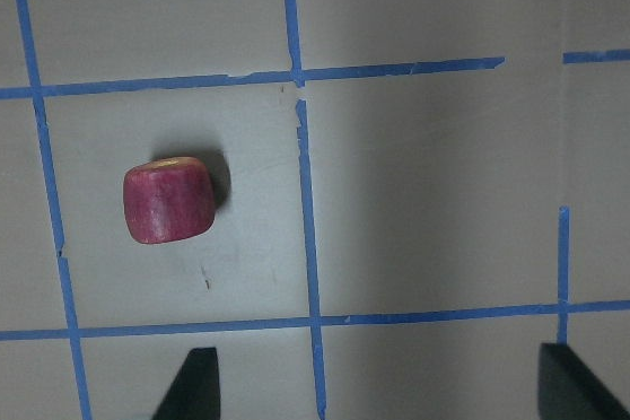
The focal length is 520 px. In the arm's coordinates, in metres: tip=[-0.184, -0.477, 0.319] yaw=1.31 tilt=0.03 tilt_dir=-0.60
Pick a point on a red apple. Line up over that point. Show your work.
Red apple: at (169, 206)
Spot straight below the gripper: (354, 179)
Gap right in the image ≈ -0.150 m
Gap up in the image ≈ -0.007 m
Image right, in the arm's axes = (cos(yaw), sin(yaw)) = (cos(1.31), sin(1.31)) = (0.258, 0.966)
Image up, in the arm's axes = (-sin(yaw), cos(yaw)) = (-0.966, 0.258)
Move = gap right · image right + gap up · image up = -0.150 · (0.258, 0.966) + (-0.007) · (-0.966, 0.258) = (-0.032, -0.147) m
Goal = tip + move = (-0.184, -0.477) + (-0.032, -0.147) = (-0.216, -0.624) m
Distance to move = √((-0.032)² + (-0.147)²) = 0.150 m
Lined up to begin with (within 0.02 m)? 0.150 ≥ 0.02, so no
